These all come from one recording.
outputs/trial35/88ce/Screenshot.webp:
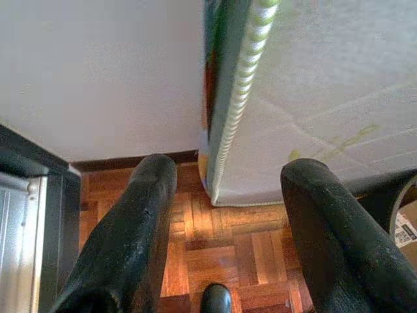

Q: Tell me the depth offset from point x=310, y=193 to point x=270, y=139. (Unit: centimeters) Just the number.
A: 13.7
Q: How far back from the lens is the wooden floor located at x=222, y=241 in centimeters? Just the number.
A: 68.3
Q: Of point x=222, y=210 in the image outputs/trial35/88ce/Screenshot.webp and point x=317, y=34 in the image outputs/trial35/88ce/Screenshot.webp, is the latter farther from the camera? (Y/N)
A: N
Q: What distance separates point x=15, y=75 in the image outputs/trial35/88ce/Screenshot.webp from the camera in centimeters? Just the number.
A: 31.1
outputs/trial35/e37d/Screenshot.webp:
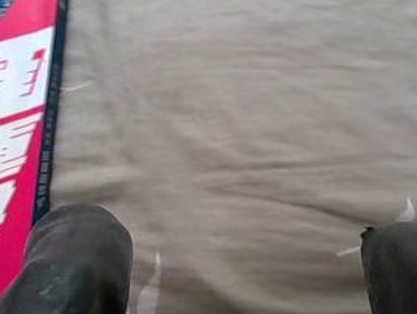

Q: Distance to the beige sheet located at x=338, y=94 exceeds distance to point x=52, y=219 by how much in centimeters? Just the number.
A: 19.6
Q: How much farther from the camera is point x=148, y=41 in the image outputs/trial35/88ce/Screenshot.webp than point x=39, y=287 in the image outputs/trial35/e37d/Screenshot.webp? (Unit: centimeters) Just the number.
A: 20.7
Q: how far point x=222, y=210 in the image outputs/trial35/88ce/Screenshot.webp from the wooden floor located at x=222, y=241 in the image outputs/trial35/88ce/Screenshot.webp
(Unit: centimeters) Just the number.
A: 8.0
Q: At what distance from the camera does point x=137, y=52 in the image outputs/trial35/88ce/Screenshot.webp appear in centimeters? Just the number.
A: 28.8
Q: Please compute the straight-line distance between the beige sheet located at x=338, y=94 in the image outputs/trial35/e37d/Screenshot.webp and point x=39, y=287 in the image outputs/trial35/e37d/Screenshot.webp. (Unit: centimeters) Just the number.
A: 24.9
